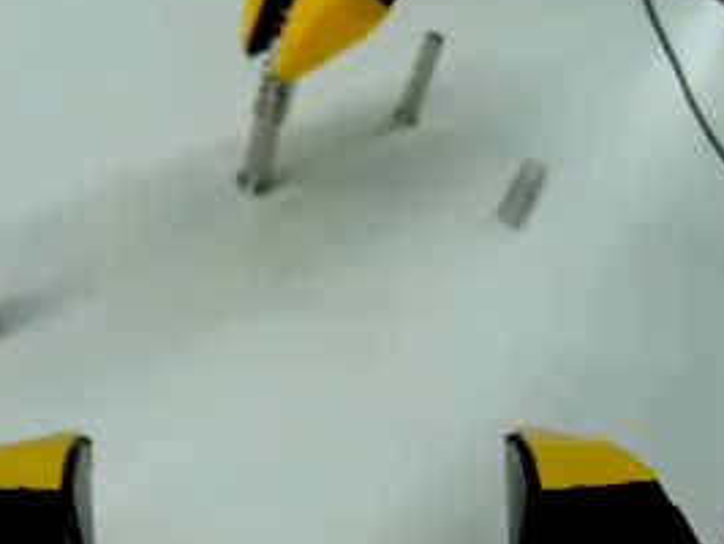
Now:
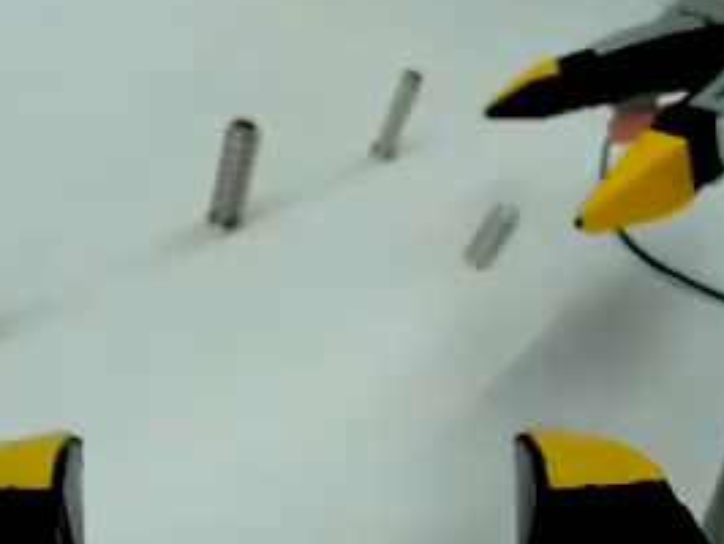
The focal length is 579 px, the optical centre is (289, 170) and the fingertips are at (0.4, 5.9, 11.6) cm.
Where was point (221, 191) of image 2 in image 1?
[250, 156]
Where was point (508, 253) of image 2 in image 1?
[539, 211]
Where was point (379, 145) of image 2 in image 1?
[402, 109]
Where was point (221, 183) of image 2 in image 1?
[251, 147]
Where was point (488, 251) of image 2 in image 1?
[520, 209]
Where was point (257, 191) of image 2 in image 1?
[283, 158]
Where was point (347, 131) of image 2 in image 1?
[369, 95]
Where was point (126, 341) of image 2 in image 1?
[162, 314]
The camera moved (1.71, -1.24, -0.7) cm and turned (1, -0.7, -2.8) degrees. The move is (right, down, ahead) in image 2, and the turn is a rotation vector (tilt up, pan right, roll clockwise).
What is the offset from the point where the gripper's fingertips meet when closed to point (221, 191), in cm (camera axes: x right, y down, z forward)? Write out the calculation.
Same point in image 1: (250, 156)
Lens distortion: small
Without the rotation = (250, 156) rotated by (-1, 0.7, 2.8) degrees = (258, 164)
Parallax in x = 258 - 221 = 37 px
Pixels from centre = 258 - 289 = -31 px
Depth = (focal length · move right - pixels from centre · move ahead) / parallax = (579 · 1.71 - (-31) · (-0.7)) / 37 = (990.09 - 21.7) / 37 = 968.39 / 37 = 26.2 cm
Right of the camera = (x - centre x) · depth / focal length = (221 - 289) · 26.2 / 579 = -3.1 cm
Down from the camera = (y - centre y) · depth / focal length = (191 - 170) · 26.2 / 579 = 1.0 cm
Offset = (right, down, depth) - fingertips = (-3.1, 1.0, 26.2) - (0.4, 5.9, 11.6) = (-3.5, -4.9, 14.6) cm
Would closing now pinch that exact spot? no
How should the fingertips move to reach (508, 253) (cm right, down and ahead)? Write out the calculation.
Same point in image 1: (539, 211)
Lens distortion: too large to triangulate
Estimated depth ≈ 30.6 cm
Right of the camera ≈ 12.3 cm
Down from the camera ≈ 4.7 cm
Offset = (right, down, depth) - fingertips = (12.3, 4.7, 30.6) - (0.4, 5.9, 11.6) = (11.9, -1.2, 19.0) cm
Would closing now pinch that exact spot? no
